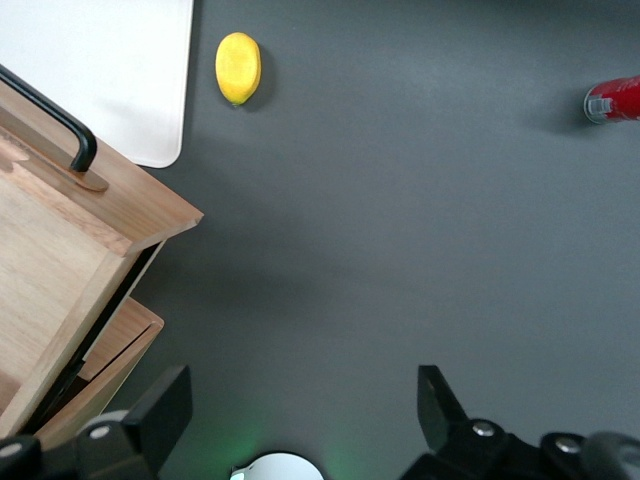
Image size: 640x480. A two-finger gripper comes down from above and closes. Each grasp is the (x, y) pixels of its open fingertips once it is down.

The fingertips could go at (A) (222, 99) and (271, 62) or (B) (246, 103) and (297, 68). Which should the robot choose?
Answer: A

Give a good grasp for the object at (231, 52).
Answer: [[209, 67], [275, 72]]

